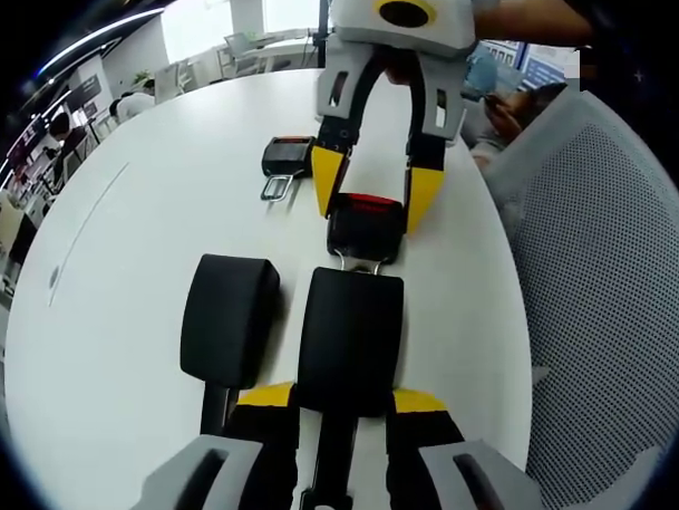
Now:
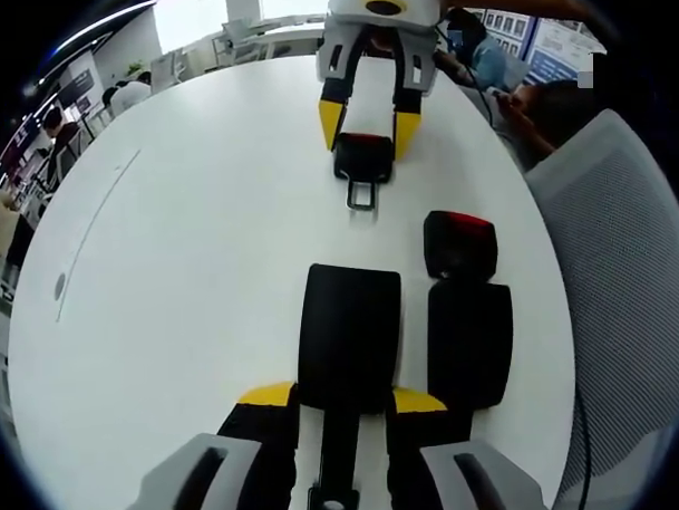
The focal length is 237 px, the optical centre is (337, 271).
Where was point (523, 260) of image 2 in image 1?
[461, 255]
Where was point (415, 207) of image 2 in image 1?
hidden
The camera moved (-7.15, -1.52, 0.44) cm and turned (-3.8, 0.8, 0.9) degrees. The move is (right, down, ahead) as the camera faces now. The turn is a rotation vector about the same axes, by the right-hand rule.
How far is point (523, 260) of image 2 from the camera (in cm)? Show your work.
Match in image 1: (461, 255)
Lens distortion: too large to triangulate
Depth ≈ 16.4 cm
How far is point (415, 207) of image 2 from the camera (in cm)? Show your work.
Match in image 1: hidden, so can't triangulate
Depth ≈ 18.1 cm
